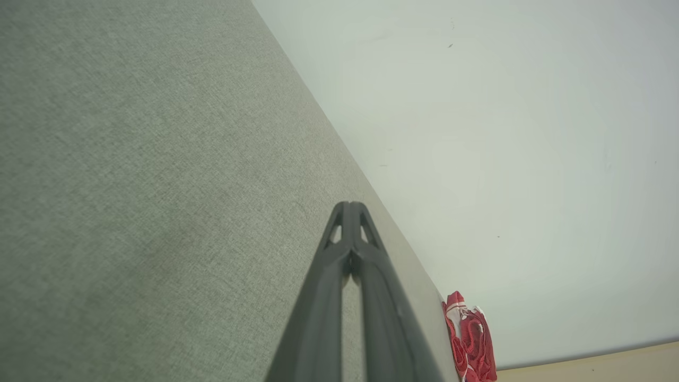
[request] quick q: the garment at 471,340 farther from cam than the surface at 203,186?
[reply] Yes
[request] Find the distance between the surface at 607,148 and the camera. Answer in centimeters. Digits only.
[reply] 54.9
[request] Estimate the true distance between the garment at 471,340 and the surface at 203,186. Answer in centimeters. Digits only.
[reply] 63.8
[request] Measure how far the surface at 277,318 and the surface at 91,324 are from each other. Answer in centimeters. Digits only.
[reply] 10.9
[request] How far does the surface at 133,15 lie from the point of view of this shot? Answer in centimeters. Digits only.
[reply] 18.2
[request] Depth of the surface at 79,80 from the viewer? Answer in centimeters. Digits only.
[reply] 13.5
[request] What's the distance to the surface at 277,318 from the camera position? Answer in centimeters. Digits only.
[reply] 19.0
